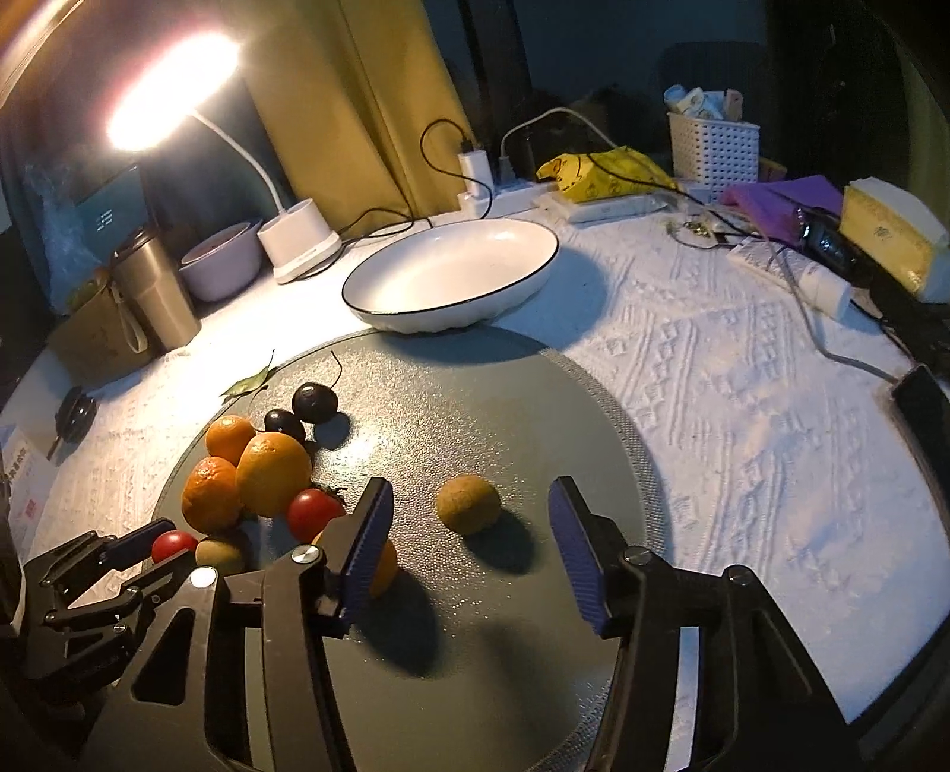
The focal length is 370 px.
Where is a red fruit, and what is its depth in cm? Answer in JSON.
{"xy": [174, 545], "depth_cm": 13.6}
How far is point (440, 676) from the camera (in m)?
0.10
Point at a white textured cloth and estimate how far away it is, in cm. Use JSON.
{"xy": [743, 416], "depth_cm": 15.3}
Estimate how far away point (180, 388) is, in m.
0.29
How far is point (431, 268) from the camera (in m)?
0.33
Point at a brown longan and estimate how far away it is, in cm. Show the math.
Pixel: (468, 503)
Opposite edges: (438, 517), (498, 491)
Size in pixels = √((498 - 438)² + (517 - 491)²) = 65 px
Real size ≈ 2.6 cm
Depth = focal length · real size / size in pixels = 370 · 2.6 / 65 = 14.8 cm
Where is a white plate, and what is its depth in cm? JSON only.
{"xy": [458, 279], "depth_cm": 29.9}
